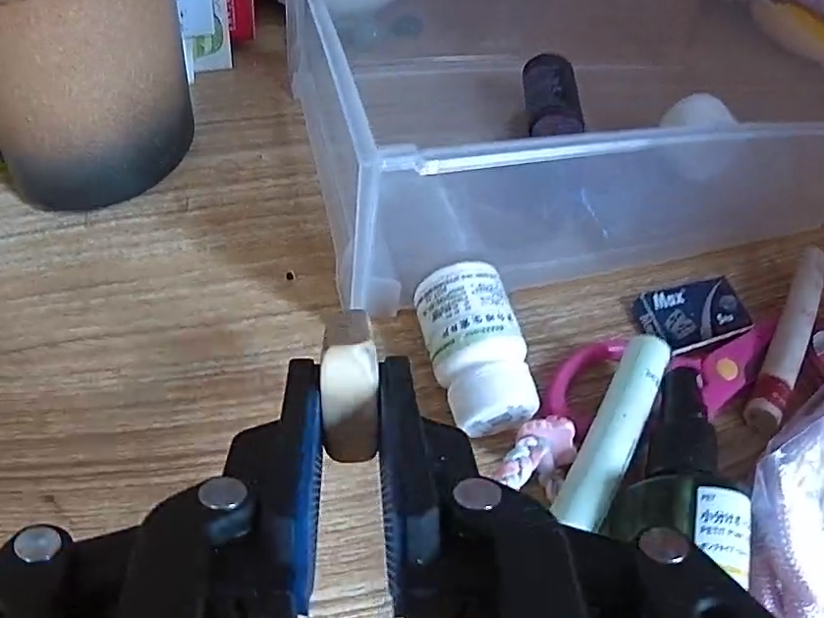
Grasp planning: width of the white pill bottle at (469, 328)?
2.8 centimeters
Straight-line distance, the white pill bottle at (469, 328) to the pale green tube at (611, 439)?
5.4 centimeters
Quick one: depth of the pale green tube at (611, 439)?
15.3 centimeters
